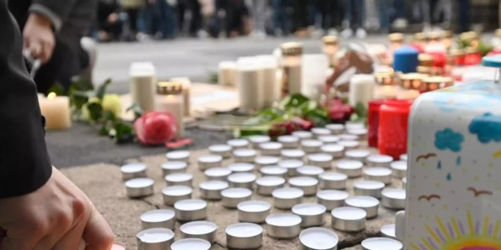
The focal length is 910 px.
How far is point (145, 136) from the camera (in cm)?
150.8
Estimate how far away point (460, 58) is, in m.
1.979
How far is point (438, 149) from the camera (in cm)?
92.1
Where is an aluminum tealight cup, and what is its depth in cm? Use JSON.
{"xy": [199, 230], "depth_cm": 111.2}
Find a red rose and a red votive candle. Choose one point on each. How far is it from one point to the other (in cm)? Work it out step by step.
Red rose: pixel (156, 128), depth: about 149.4 cm
Red votive candle: pixel (393, 127), depth: about 136.3 cm
Offset in the image plane: about 37.1 cm
Depth offset = 149.4 - 136.3 = 13.1 cm
Total distance = sqrt(offset in the image plane^2 + depth offset^2) = sqrt(37.1^2 + 13.1^2) = 39.3 cm
